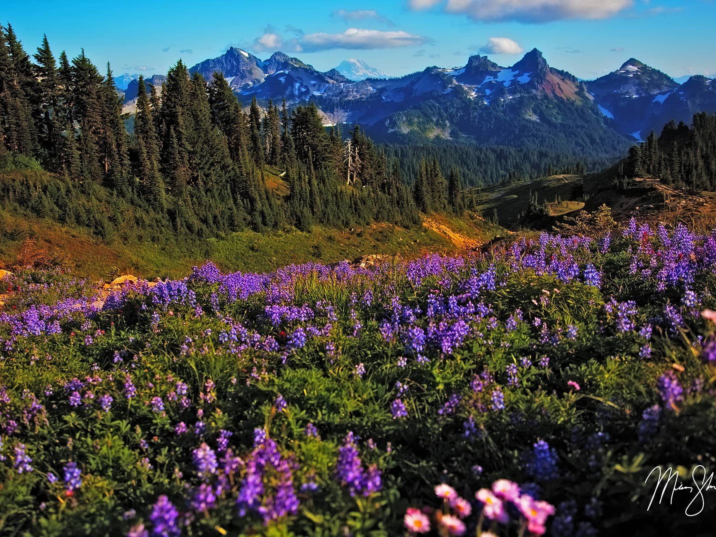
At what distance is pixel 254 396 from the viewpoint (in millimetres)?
4658

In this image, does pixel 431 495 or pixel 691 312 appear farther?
pixel 691 312

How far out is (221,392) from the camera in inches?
196

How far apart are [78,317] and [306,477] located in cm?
661

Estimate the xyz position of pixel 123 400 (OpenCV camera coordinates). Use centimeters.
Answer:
(-243, 137, 468)

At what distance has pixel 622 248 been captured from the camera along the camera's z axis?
832 centimetres

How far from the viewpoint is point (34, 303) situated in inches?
511

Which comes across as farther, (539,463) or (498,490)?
(539,463)

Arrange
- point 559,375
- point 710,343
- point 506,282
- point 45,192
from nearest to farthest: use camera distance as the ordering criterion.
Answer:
point 710,343
point 559,375
point 506,282
point 45,192

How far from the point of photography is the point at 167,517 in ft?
8.92

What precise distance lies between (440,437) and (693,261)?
16.3 feet

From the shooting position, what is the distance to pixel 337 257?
58573 millimetres

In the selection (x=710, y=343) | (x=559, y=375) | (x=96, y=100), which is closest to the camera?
(x=710, y=343)

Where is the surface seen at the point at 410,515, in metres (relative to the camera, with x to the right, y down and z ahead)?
(0.31, 1.45, 2.70)

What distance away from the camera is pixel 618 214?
1783 inches

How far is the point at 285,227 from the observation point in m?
61.6

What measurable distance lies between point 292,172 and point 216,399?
7138 centimetres

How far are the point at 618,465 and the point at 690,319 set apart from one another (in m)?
2.97

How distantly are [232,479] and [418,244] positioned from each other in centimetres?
7221

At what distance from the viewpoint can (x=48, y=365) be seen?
19.3 feet

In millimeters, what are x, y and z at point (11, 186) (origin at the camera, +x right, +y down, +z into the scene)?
(-32700, -7707, 42427)

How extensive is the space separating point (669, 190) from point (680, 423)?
270ft

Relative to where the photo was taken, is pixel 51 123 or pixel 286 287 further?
pixel 51 123
